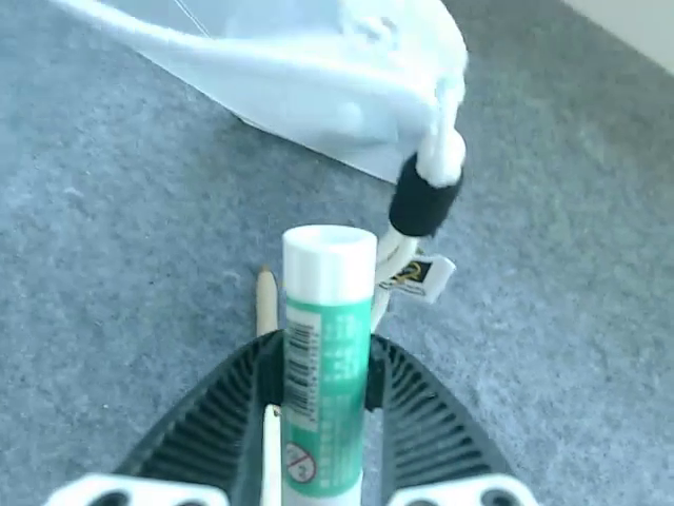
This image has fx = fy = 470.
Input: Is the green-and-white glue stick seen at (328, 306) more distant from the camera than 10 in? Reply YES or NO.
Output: NO
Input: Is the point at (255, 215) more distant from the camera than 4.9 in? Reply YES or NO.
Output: YES
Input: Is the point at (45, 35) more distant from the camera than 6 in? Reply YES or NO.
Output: YES
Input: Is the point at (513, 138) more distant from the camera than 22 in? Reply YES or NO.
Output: NO
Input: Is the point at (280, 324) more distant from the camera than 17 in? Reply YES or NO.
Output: NO
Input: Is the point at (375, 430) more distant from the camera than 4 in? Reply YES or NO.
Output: YES
